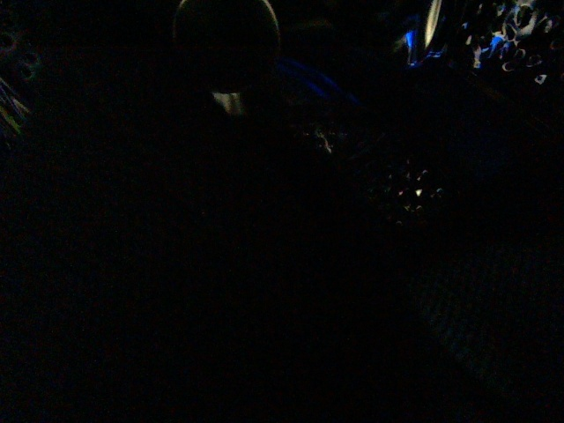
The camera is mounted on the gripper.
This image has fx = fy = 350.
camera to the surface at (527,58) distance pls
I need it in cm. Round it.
about 33 cm
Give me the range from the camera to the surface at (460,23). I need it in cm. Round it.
about 38 cm
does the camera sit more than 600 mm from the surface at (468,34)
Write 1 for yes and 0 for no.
0
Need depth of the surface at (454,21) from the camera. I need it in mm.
about 389 mm
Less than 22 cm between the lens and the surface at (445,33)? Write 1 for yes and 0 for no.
0
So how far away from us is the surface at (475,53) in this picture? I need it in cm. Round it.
about 37 cm
